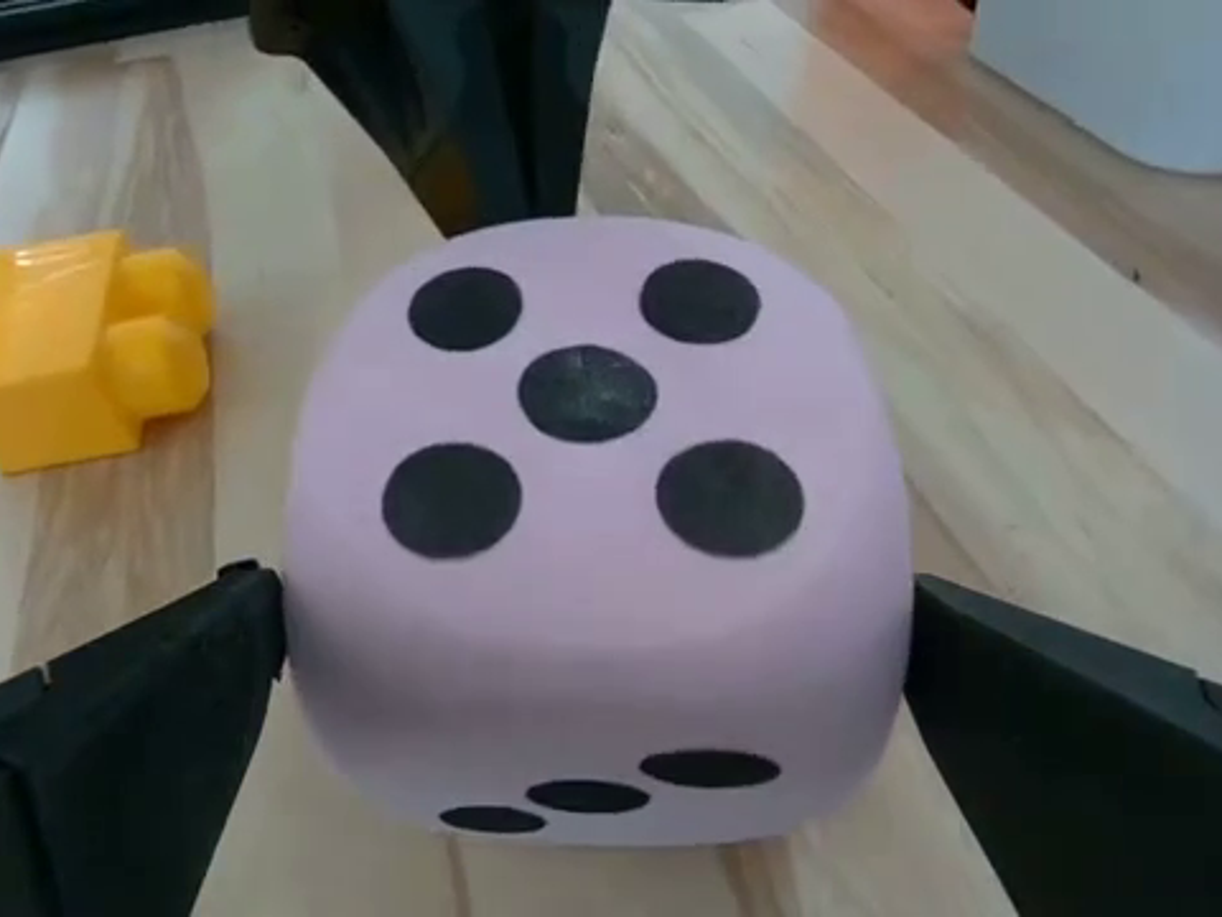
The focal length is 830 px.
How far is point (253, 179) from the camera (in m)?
0.319
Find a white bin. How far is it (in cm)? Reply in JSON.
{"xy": [1169, 75], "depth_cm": 25.3}
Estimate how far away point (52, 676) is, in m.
0.074
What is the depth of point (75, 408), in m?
0.211
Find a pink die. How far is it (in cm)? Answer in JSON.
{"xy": [599, 576], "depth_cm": 9.1}
